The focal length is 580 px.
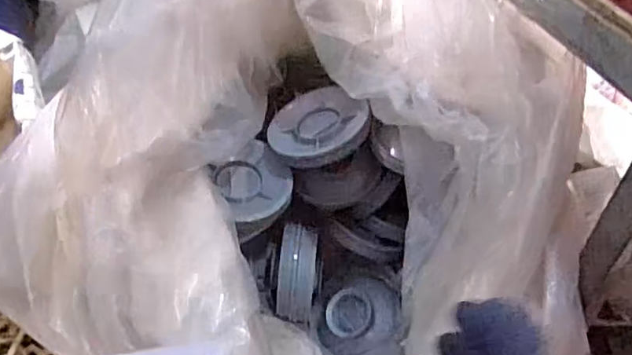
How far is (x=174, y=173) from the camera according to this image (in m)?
0.668

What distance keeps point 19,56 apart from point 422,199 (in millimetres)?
598

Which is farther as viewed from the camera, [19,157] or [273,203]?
[273,203]

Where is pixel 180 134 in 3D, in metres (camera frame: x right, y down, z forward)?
(-0.157, -0.049, 0.669)

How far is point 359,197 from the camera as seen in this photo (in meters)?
0.813

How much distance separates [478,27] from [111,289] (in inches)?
17.10

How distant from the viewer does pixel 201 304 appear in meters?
0.593

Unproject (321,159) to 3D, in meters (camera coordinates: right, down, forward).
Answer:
(0.007, -0.024, 0.759)

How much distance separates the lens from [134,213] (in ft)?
1.962

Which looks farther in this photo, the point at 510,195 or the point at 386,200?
the point at 386,200

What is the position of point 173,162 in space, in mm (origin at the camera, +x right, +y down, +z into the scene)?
(-164, -17, 665)

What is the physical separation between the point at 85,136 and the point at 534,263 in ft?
1.548

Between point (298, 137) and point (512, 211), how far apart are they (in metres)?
0.319

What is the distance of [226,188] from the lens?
2.512 ft

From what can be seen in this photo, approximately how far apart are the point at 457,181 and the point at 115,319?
359 mm

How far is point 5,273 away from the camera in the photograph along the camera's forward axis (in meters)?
0.566

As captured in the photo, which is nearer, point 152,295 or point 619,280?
point 152,295

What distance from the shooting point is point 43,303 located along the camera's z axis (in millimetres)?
567

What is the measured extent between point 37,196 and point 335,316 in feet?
1.403

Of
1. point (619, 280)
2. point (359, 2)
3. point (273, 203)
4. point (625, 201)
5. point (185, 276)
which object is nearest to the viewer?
point (625, 201)

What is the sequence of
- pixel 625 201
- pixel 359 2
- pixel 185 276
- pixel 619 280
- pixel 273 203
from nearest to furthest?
1. pixel 625 201
2. pixel 185 276
3. pixel 359 2
4. pixel 273 203
5. pixel 619 280

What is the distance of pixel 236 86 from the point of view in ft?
2.396

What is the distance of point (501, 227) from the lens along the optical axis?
1.811ft
